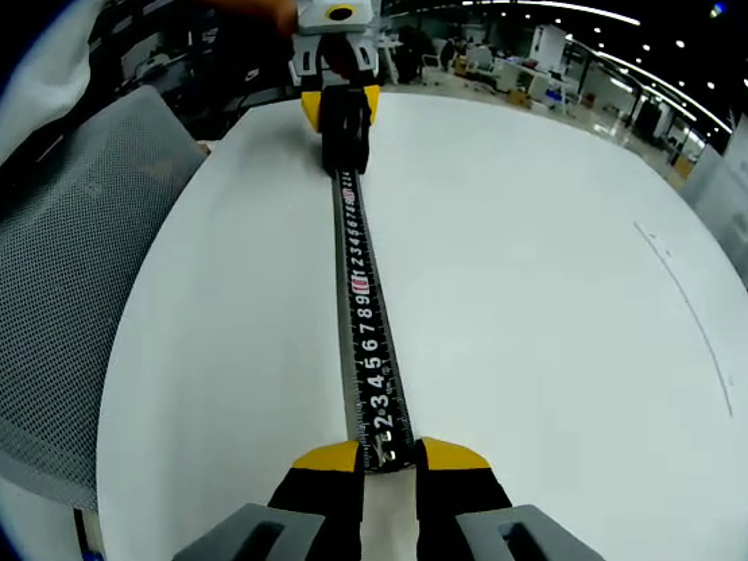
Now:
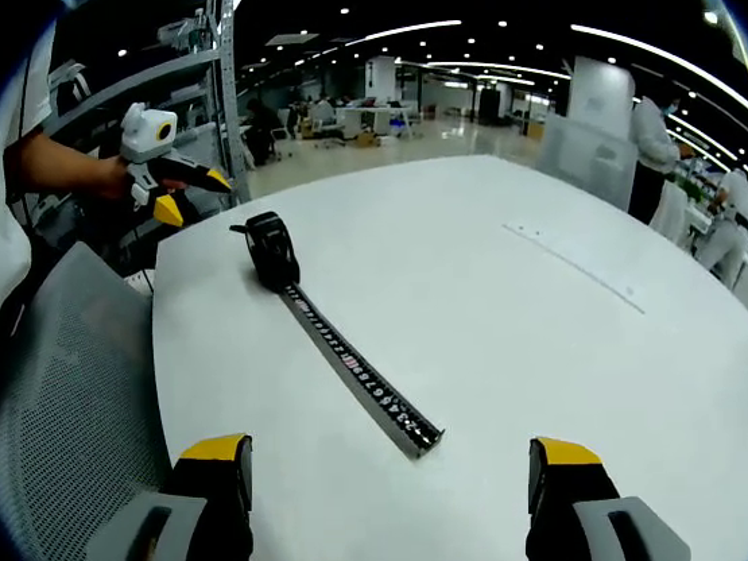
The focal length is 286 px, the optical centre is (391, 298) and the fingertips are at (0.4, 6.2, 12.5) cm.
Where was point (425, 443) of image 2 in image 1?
[384, 458]
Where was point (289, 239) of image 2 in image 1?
[367, 117]
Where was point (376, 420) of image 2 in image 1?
[344, 386]
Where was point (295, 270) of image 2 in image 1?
[363, 156]
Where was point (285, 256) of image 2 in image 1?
[354, 134]
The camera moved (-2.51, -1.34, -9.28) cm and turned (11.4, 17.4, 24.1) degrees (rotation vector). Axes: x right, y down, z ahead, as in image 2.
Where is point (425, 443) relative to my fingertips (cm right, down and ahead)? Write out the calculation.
Same point in image 1: (384, 458)
Lens distortion: noticeable, but triangulation still works here
Corrected for the turn = (384, 458) rotated by (-11.4, -17.4, -24.1) degrees = (381, 552)
Disparity in y = 552 - 443 = 109 px
Pixels from centre = 552 - 298 = 254 px
Depth = (focal length * move down - pixels from centre * move ahead) / disparity = (286 * (-1.34) - 254 * (-9.28)) / 109 = (-383.24 - (-2357.12)) / 109 = 1973.88 / 109 = 18.1 cm
Right of the camera ≈ 2.4 cm
Down from the camera ≈ 10.1 cm
Offset = (right, down, depth) - fingertips = (2.4, 10.1, 18.1) - (0.4, 6.2, 12.5) = (2.0, 3.9, 5.6) cm
Between the fingers? no
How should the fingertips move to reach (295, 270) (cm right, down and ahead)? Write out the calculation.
Same point in image 1: (363, 156)
Lens distortion: small
Corrected for the turn = (363, 156) rotated by (-11.4, -17.4, -24.1) degrees = (230, 252)
Disparity in x = 230 - 295 = -65 px
Pixels from centre = 230 - 391 = -161 px
Depth = (focal length * move right - pixels from centre * move ahead) / disparity = (286 * (-2.51) - (-161) * (-9.28)) / (-65) = (-717.86 - 1494.08) / (-65) = -2211.94 / (-65) = 34.0 cm
Right of the camera ≈ -11.9 cm
Down from the camera ≈ -3.4 cm
Offset = (right, down, depth) - fingertips = (-11.9, -3.4, 34.0) - (0.4, 6.2, 12.5) = (-12.3, -9.6, 21.5) cm
Between the fingers? no
